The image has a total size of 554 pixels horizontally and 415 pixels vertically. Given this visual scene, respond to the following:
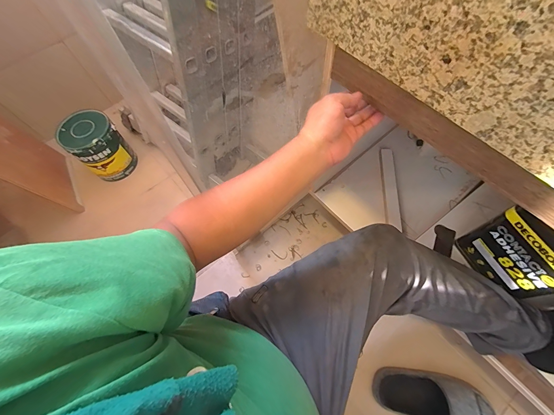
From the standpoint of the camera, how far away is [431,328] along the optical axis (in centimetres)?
76.3

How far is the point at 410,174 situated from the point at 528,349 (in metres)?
0.48

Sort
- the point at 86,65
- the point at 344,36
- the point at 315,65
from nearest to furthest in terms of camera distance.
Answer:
the point at 344,36 < the point at 315,65 < the point at 86,65

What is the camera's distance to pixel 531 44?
21.6cm

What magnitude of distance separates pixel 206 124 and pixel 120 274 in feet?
2.18

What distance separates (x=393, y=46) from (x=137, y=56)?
2.724 ft

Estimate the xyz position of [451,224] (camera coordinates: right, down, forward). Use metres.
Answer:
(0.454, 0.044, 0.719)

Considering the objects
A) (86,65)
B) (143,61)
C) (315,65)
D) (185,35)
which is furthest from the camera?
(86,65)

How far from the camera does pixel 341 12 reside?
33.0cm

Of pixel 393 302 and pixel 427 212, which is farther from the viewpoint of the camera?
pixel 427 212

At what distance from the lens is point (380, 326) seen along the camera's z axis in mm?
777

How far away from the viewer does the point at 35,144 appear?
95.7 centimetres

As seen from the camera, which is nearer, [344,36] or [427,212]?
[344,36]

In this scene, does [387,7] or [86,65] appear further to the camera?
[86,65]

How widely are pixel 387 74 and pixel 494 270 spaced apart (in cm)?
53.6

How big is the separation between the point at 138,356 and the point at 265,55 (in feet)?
1.28

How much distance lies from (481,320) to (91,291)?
65.1cm

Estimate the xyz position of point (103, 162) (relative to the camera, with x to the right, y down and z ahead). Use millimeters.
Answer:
(-617, -159, 979)

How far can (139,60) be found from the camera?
2.832 feet

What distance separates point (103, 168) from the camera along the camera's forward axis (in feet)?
3.28

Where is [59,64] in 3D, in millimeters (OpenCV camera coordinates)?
(-825, -543, 1044)

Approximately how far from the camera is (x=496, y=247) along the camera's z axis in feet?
1.90

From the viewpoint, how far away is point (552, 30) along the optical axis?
20.2 cm
